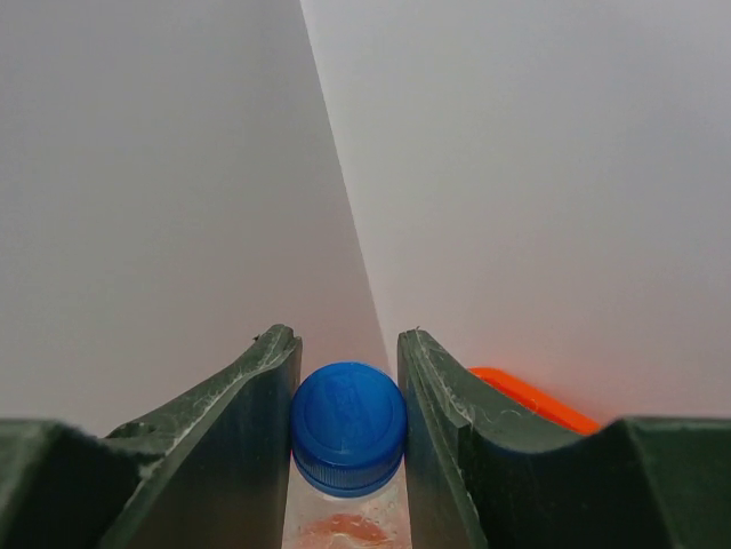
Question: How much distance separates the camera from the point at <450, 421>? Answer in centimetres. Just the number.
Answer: 7.8

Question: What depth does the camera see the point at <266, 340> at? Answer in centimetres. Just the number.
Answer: 12.6

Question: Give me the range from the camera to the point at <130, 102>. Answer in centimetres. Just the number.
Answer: 45.9

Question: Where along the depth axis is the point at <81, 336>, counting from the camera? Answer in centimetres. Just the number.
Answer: 46.2

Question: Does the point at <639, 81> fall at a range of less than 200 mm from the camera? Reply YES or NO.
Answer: NO.

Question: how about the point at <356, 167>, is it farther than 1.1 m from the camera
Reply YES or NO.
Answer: NO.

